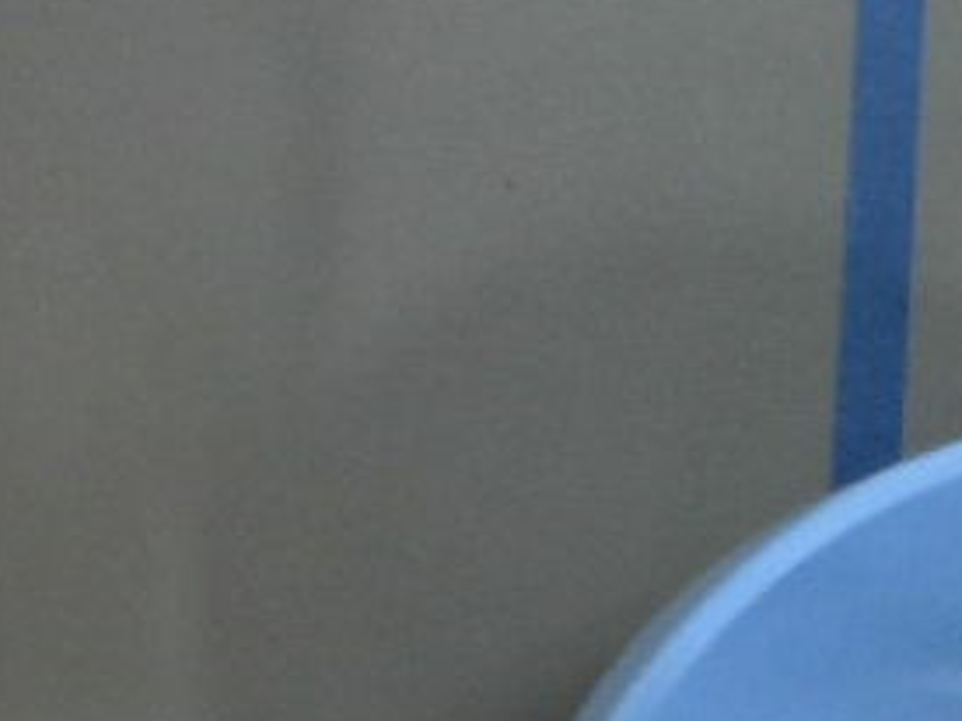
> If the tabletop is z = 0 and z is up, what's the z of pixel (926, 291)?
approximately 0.000 m
